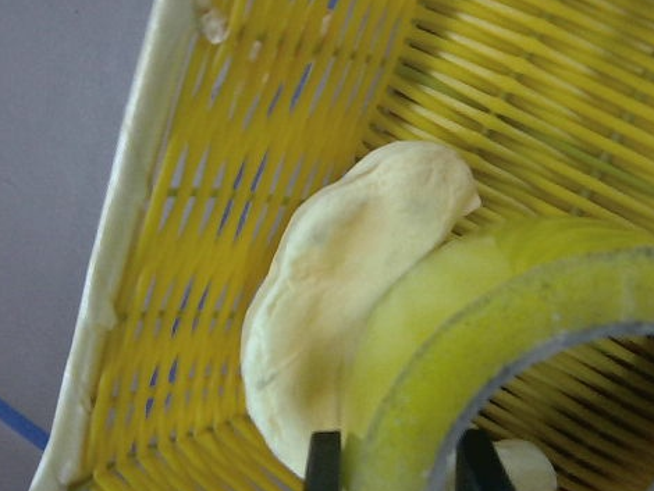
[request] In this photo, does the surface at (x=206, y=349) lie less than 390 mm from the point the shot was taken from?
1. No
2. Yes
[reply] 2.
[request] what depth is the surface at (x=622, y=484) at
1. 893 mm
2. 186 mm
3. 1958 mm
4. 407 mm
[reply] 2.
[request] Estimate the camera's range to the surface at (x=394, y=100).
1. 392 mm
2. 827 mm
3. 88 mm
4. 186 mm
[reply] 4.
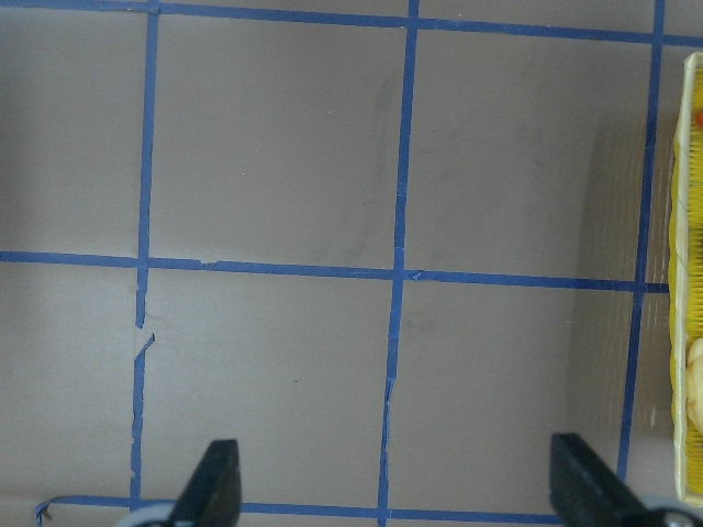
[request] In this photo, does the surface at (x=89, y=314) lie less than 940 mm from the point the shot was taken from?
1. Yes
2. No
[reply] 1.
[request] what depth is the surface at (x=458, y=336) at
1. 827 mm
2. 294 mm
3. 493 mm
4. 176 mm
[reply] 3.
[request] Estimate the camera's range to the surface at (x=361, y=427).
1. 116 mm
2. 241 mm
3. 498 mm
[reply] 3.
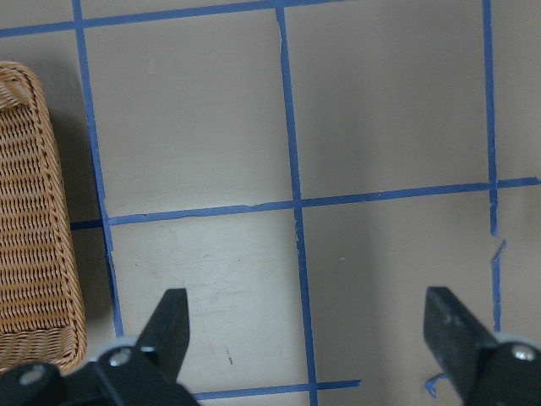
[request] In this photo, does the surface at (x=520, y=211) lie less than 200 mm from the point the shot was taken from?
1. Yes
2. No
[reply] 2.
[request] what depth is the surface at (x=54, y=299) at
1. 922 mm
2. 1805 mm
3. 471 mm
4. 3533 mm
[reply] 3.
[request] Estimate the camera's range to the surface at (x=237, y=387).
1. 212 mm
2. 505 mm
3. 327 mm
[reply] 2.
